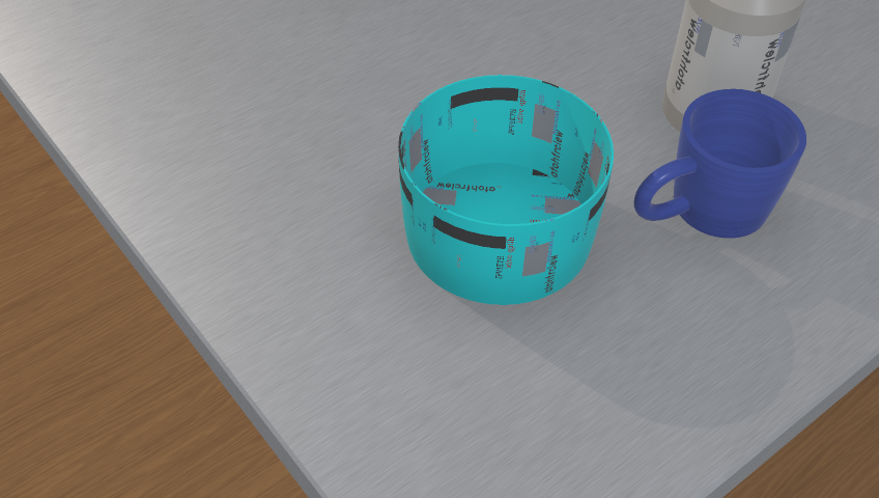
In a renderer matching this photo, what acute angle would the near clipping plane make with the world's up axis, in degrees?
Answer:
50
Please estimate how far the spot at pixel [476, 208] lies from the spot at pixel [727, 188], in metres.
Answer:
0.15
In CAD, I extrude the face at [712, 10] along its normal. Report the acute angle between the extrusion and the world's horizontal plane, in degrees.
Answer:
0
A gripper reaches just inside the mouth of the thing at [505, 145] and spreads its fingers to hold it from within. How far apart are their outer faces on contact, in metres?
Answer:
0.12
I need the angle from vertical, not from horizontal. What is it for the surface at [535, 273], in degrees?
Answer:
3
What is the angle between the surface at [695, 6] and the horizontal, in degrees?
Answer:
89
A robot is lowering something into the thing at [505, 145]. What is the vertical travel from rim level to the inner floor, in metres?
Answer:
0.07
